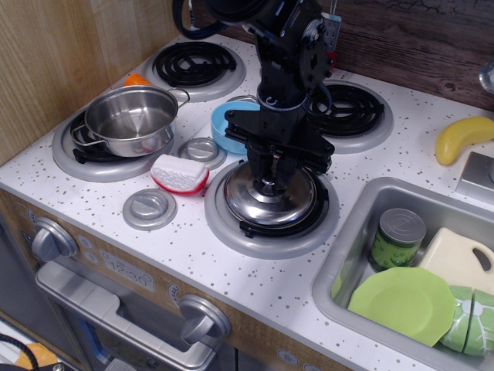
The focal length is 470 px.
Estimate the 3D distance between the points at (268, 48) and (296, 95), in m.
0.042
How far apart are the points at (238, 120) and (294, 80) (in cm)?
8.4
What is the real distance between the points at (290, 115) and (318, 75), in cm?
3.9
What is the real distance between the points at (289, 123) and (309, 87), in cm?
3.8
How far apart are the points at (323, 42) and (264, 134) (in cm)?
10.3
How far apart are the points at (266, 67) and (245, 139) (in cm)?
9.4
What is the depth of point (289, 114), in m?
0.375
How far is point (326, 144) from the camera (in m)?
0.403
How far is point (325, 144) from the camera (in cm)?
40.4
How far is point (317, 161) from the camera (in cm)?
41.5
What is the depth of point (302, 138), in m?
0.407
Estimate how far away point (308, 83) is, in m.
0.351
